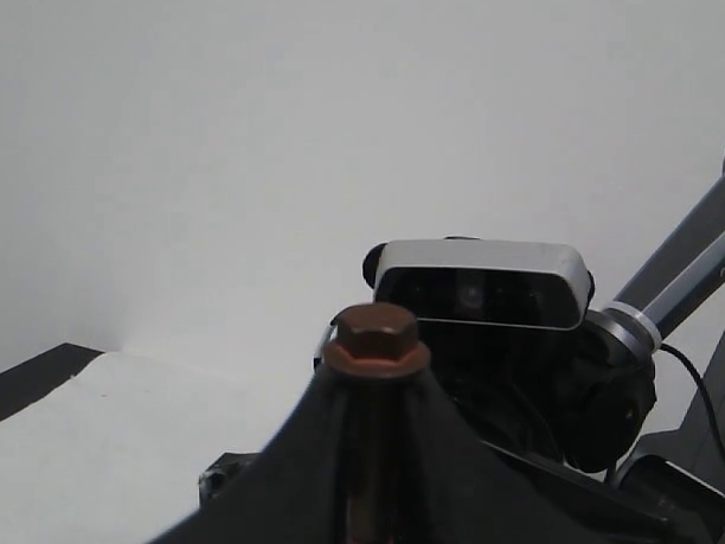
For my depth test, please say which of the spot at pixel x=382, y=401 and the spot at pixel x=558, y=203 is the farther object. The spot at pixel x=558, y=203.
How far is the spot at pixel x=8, y=17 from where the picture was taken? 69.9 centimetres.
Which is nearer in depth, the spot at pixel x=241, y=318 or the spot at pixel x=592, y=178? The spot at pixel x=592, y=178.
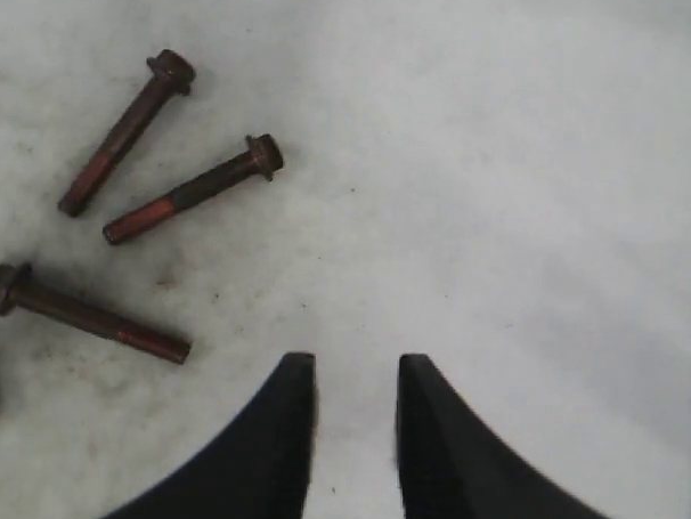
How far is the spot at pixel x=557, y=471 from where the picture was taken? 24.7 centimetres.
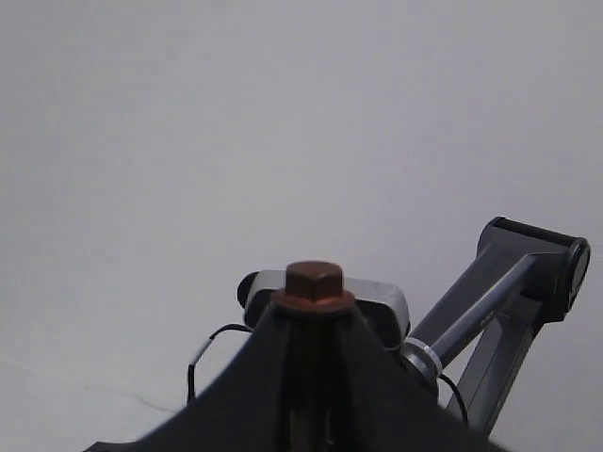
How far is the spot at pixel x=280, y=231 from where the picture was taken? 63.8 centimetres.
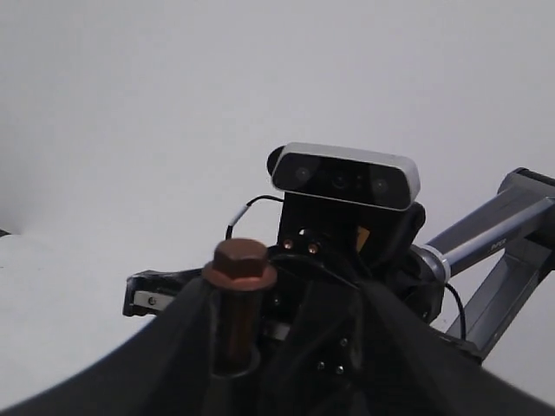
How far is the spot at pixel x=141, y=145 from where the picture was taken? 68.1 centimetres.
